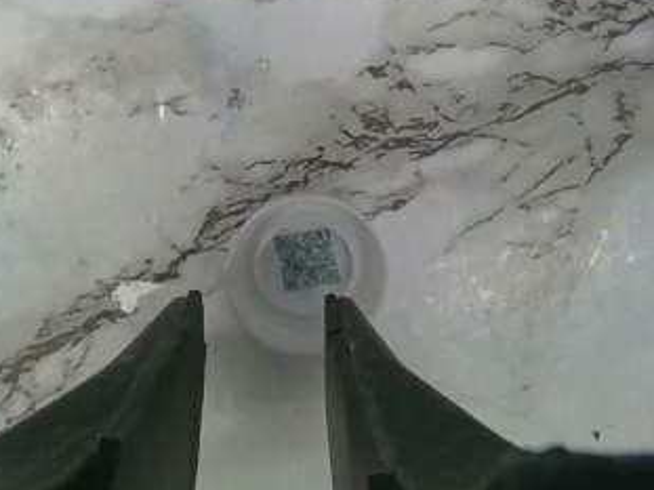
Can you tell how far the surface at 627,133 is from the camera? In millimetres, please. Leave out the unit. 163
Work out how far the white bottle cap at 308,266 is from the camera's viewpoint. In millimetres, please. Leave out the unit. 167
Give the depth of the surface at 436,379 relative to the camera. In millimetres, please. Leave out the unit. 174
